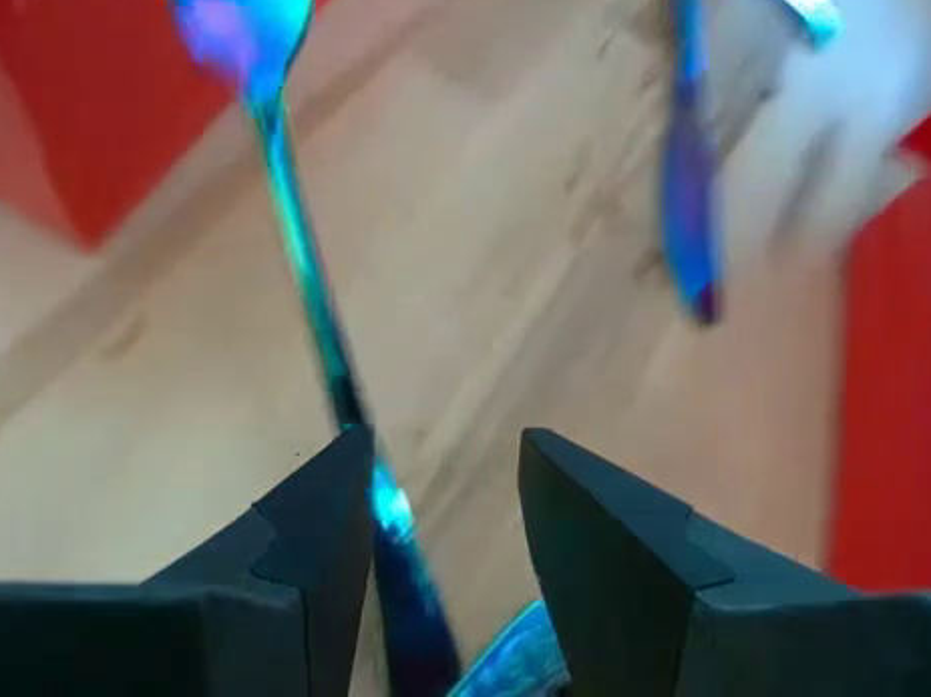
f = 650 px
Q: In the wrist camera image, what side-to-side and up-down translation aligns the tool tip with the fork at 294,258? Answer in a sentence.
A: That's 3.3 centimeters left and 1.2 centimeters up.
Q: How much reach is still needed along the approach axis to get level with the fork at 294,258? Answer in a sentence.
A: I'd say 9.6 centimeters.
